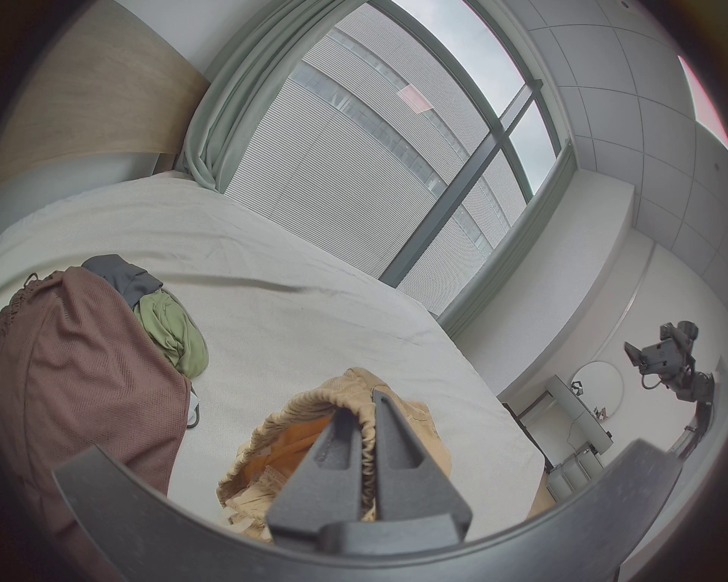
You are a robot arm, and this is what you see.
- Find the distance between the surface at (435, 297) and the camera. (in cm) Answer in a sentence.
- The surface at (435, 297) sits 179.3 centimetres from the camera.
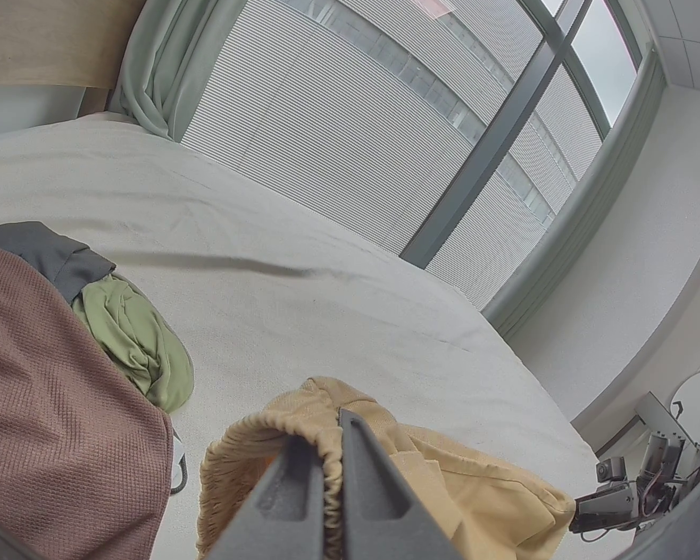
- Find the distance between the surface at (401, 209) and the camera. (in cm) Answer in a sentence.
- The surface at (401, 209) sits 146.0 centimetres from the camera.
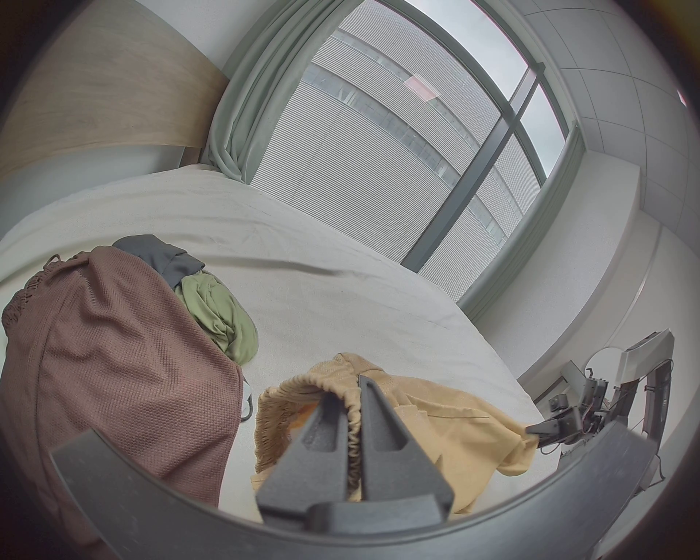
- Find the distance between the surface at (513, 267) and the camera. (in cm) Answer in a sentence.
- The surface at (513, 267) sits 154.0 centimetres from the camera.
